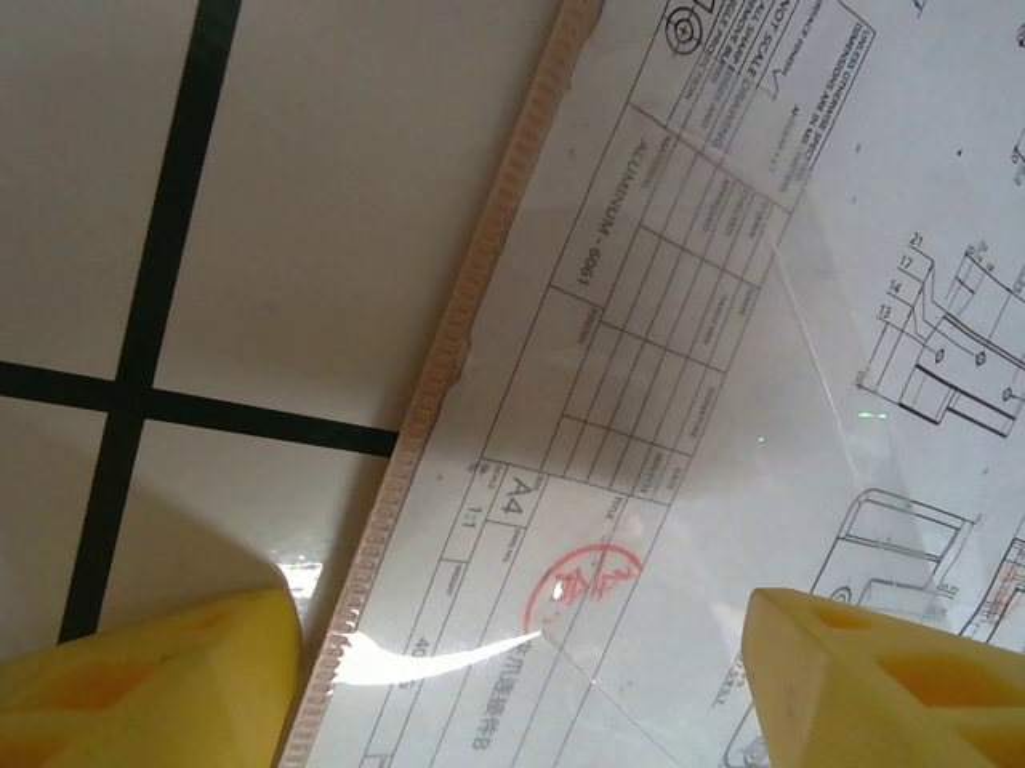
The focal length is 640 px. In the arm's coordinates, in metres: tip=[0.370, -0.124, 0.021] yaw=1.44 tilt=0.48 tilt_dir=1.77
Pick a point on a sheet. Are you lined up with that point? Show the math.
Sheet: at (742, 380)
Where the gripper would land: (487, 577)
Error right in the image ~ 0.048 m
Error up in the image ~ 0.028 m
Image right, in the arm's axes = (cos(yaw), sin(yaw)) = (cos(1.44), sin(1.44)) = (0.130, 0.991)
Image up, in the arm's axes = (-sin(yaw), cos(yaw)) = (-0.991, 0.130)
Move = error right * image right + error up * image up = 0.048 * (0.130, 0.991) + 0.028 * (-0.991, 0.130) = (-0.022, 0.051) m
New position = tip + move = (0.370, -0.124) + (-0.022, 0.051) = (0.348, -0.073) m
Distance to move = sqrt((-0.022)**2 + 0.051**2) = 0.056 m
Lined up (within 0.02 m)? 0.056 >= 0.02, so no
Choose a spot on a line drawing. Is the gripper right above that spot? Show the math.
Line drawing: at (945, 359)
Where the gripper would land: (487, 577)
Error right in the image ~ 0.105 m
Error up in the image ~ 0.026 m
Image right, in the arm's axes = (cos(yaw), sin(yaw)) = (cos(1.44), sin(1.44)) = (0.130, 0.991)
Image up, in the arm's axes = (-sin(yaw), cos(yaw)) = (-0.991, 0.130)
Move = error right * image right + error up * image up = 0.105 * (0.130, 0.991) + 0.026 * (-0.991, 0.130) = (-0.012, 0.107) m
New position = tip + move = (0.370, -0.124) + (-0.012, 0.107) = (0.358, -0.017) m
Distance to move = sqrt((-0.012)**2 + 0.107**2) = 0.108 m
Lined up (within 0.02 m)? 0.108 >= 0.02, so no
